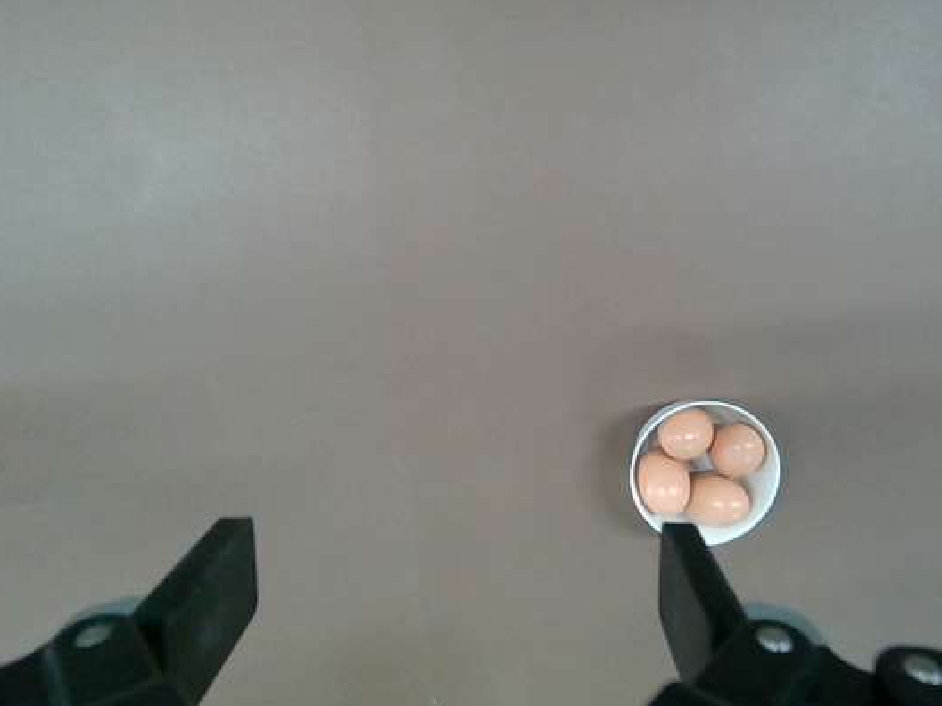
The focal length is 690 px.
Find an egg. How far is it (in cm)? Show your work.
Location: (661, 478)
Edges: (637, 482), (689, 482)
Size in pixels = 689 - 637 = 52 px
Real size ≈ 4.0 cm
Distance = focal length × real size / size in pixels = 690 × 4.0 / 52 = 53.1 cm
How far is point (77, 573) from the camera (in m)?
0.60
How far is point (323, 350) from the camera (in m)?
0.57
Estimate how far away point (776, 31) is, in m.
0.54
